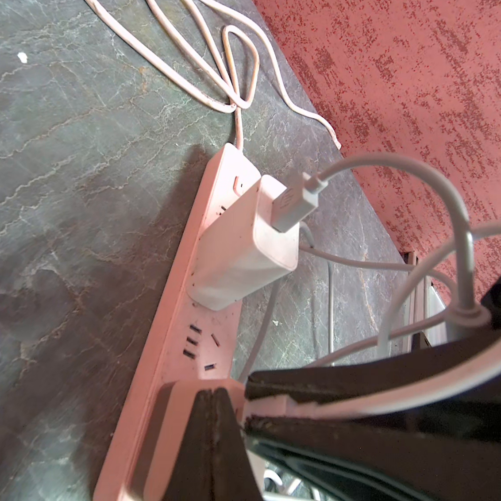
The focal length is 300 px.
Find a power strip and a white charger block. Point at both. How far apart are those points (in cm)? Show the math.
Power strip: at (190, 346), depth ≈ 15.2 cm
White charger block: at (246, 252), depth ≈ 12.6 cm
Difference in the image plane ≈ 5.3 cm
Depth difference = 15.2 - 12.6 = 2.6 cm
Total distance = sqrt(difference in the image plane^2 + depth difference^2) = sqrt(5.3^2 + 2.6^2) = 5.9 cm
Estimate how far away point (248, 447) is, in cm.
9.0
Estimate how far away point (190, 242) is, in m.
0.188
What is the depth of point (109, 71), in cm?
22.5
